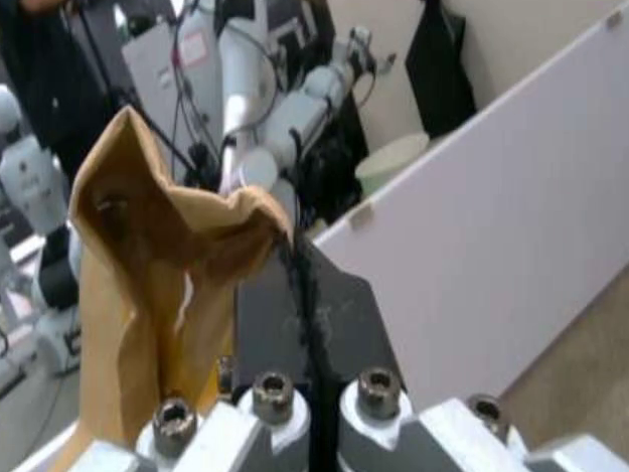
> Distance of the spot at (x=549, y=23) from camera < 0.7 m?
Nope
> How far is the spot at (x=238, y=115) to the spot at (x=549, y=23), in metres?
0.88 m
> Guess how far the spot at (x=489, y=348) is from the lens. Give it in metres.
1.00 m
> From where the camera is, is the spot at (x=433, y=32) the more distant one compared to the spot at (x=238, y=115)?
Yep
> How far off is the spot at (x=539, y=371) from whoever took this picture, in metres?
1.06 m
> Report the depth value at the spot at (x=308, y=3). Give it in metres.
2.78 m
